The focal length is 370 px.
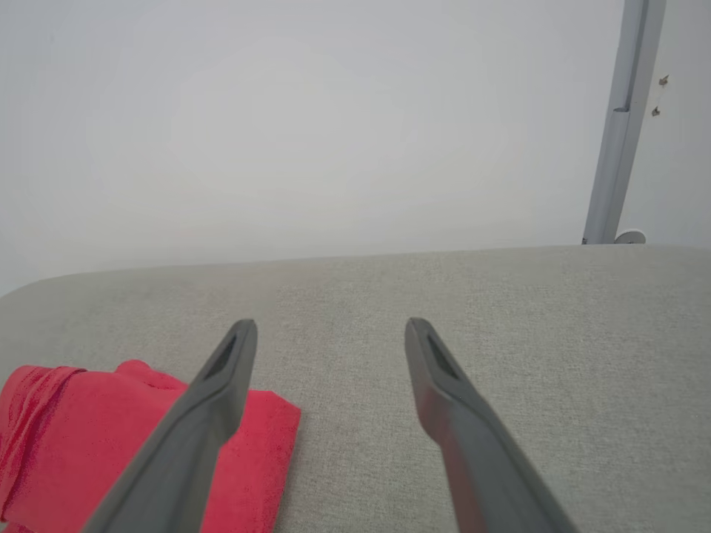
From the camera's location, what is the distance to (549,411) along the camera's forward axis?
25.0cm

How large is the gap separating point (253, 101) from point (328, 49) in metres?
0.134

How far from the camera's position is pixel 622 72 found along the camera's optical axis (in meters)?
0.496

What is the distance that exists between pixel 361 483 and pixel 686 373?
0.781 ft

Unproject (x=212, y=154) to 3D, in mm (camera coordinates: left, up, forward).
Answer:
(240, 189, 589)

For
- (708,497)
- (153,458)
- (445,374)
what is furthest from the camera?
(708,497)

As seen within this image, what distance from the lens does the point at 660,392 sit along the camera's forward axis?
9.97 inches

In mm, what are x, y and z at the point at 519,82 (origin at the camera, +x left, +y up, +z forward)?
(-215, 242, 491)

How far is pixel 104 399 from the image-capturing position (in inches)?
9.85

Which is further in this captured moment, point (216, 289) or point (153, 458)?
point (216, 289)

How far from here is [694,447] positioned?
22.1cm

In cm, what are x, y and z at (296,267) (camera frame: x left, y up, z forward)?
(7.5, -0.2, 45.5)

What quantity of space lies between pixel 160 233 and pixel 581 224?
0.744m

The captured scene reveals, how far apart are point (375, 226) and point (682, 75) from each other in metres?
0.466

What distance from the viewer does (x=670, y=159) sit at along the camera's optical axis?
559mm

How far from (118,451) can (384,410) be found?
18.4 centimetres

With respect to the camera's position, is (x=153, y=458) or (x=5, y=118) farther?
(x=5, y=118)

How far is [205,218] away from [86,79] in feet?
0.954

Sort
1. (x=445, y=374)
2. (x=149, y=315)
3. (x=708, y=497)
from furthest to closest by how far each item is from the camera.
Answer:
(x=149, y=315)
(x=708, y=497)
(x=445, y=374)

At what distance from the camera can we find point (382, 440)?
24.5 centimetres

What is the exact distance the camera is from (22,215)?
709mm

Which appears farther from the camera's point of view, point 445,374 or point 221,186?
point 221,186

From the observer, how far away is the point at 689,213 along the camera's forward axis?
0.596 metres
